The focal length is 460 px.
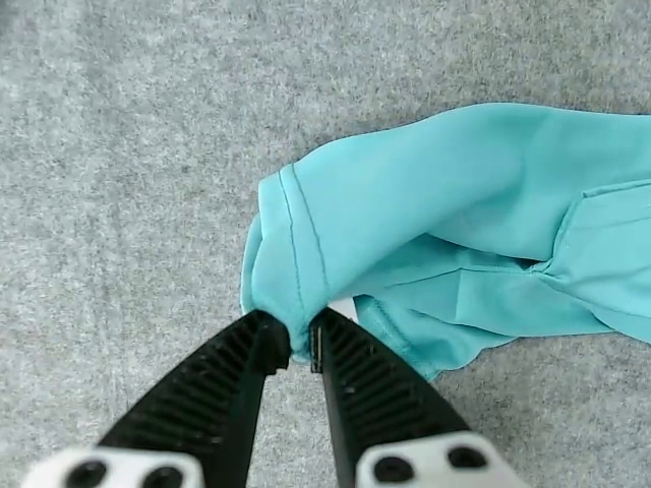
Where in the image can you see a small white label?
[343,305]

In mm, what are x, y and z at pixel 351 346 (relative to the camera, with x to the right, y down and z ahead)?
(9, 26, 110)

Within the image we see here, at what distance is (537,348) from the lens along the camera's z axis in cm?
27.3

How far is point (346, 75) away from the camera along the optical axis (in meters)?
0.250

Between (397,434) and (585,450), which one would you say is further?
(585,450)

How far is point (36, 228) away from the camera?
0.838 feet

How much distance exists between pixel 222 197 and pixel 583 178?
181 mm

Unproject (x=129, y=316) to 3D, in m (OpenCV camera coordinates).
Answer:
(-0.104, 0.044, 0.263)

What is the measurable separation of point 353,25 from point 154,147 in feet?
0.412

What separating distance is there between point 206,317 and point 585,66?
25.2 centimetres

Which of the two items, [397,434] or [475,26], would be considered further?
[475,26]

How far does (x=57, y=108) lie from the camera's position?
0.247 m

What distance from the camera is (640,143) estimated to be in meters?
0.214

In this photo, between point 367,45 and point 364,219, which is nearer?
point 364,219

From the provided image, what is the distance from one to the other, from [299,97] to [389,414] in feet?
0.649

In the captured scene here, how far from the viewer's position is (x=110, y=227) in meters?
0.256

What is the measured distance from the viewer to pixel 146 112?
0.249 metres

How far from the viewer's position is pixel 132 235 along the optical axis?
0.257m
